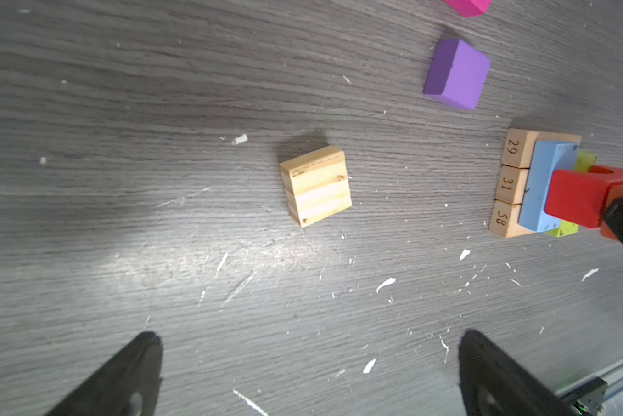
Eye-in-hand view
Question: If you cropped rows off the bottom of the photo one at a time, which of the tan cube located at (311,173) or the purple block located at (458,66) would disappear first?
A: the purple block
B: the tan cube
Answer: B

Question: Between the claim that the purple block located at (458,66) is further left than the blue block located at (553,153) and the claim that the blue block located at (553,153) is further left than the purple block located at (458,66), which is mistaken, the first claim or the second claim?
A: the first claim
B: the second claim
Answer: B

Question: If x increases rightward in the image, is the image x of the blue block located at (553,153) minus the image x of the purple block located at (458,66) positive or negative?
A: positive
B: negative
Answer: A

